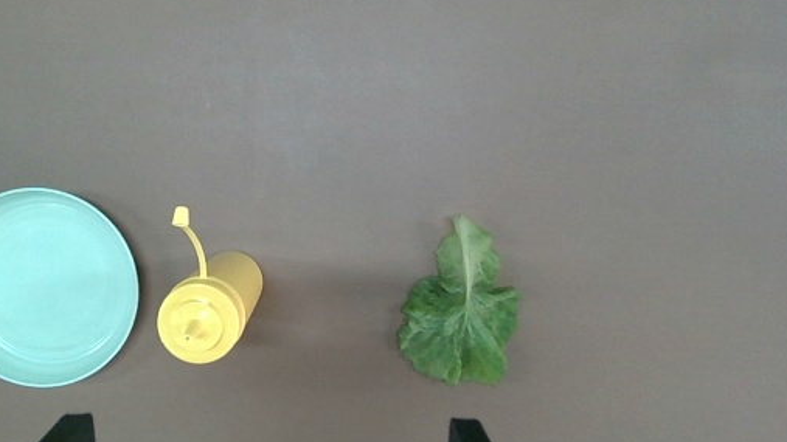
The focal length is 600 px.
How far away is the yellow squeeze bottle from the hand's fingertips?
Answer:
27.8 centimeters
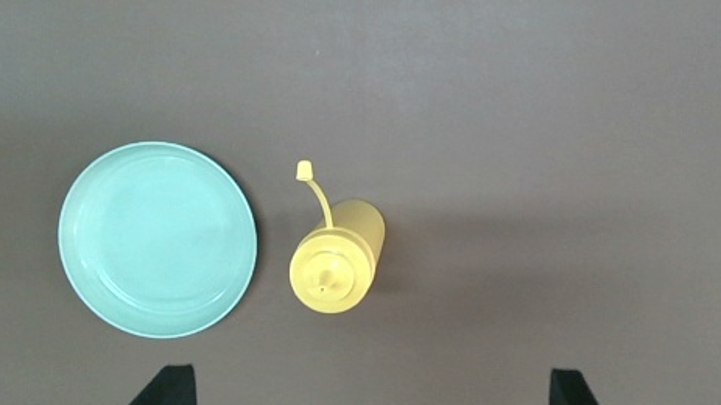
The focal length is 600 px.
How far away is the yellow squeeze bottle from the hand's fingertips?
Answer:
27.7 centimeters
